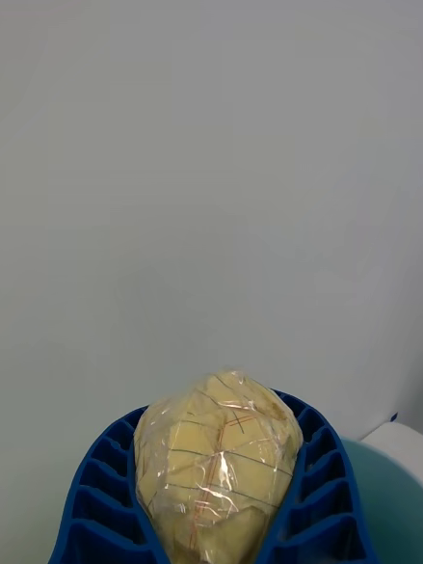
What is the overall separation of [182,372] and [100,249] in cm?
15.9

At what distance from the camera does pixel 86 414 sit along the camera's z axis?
13.05 inches

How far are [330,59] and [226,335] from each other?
0.32 meters

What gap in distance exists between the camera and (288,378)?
0.52 m

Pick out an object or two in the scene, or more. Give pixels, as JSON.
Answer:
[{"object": "trash", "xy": [219, 480]}]

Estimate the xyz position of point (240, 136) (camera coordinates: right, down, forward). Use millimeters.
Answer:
(27, -138, 360)

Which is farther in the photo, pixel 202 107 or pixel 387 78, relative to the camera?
pixel 387 78

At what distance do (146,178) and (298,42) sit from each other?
214 mm

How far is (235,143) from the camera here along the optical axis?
35.8 cm

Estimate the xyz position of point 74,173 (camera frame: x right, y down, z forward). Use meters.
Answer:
(-0.099, -0.079, 0.275)

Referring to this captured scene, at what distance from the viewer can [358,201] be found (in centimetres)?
51.1

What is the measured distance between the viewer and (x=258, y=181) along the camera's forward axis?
0.39 metres

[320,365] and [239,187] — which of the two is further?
[320,365]

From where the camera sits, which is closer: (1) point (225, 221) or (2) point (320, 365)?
(1) point (225, 221)

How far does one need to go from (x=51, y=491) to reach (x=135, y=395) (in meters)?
0.11

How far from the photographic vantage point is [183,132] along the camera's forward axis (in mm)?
321

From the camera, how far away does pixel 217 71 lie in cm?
32.6

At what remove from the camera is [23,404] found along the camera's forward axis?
11.59 inches
